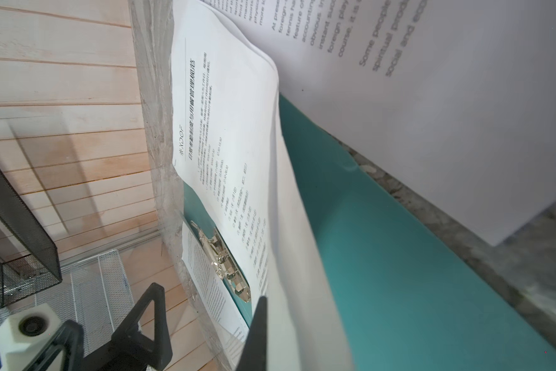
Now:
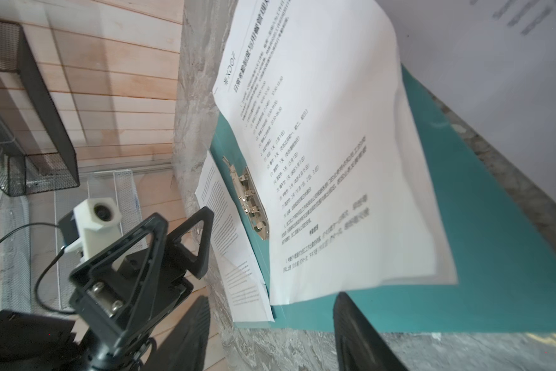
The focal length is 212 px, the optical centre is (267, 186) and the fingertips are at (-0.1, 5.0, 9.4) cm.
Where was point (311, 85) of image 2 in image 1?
[243, 142]
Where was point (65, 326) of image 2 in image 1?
out of view
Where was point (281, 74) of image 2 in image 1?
[220, 135]
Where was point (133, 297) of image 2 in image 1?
out of view
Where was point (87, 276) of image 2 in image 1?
out of view
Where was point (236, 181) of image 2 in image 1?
[206, 245]
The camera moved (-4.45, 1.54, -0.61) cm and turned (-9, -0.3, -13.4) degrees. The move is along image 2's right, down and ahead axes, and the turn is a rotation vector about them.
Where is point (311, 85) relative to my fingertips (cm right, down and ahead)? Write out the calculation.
Same point in image 1: (243, 142)
Lens distortion: small
With the camera's turn undone = (243, 142) rotated by (9, 0.3, 13.4) degrees = (258, 102)
Parallax in x = 258 - 311 = -53 px
Pixels from centre = 258 - 267 = -9 px
Depth = (focal length * move right - pixels from centre * move ahead) / parallax = (212 * (-4.45) - (-9) * (-0.61)) / (-53) = (-943.4 - 5.49) / (-53) = -948.89 / (-53) = 17.9 cm
Right of the camera: about 3.7 cm
Down from the camera: about -8.0 cm
Offset = (right, down, depth) - fingertips = (3.7, -8.0, 17.9) - (-0.1, 5.0, 9.4) = (3.8, -13.0, 8.5) cm
Is that point where the fingertips would close? no
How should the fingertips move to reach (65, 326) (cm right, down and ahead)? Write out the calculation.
Same point in image 1: out of view, so can't triangulate
Depth: about 20.7 cm
Right of the camera: about -19.7 cm
Down from the camera: about 12.8 cm
Offset = (right, down, depth) - fingertips = (-19.7, 12.8, 20.7) - (-0.1, 5.0, 9.4) = (-19.6, 7.8, 11.3) cm
Is that point where the fingertips would close? no
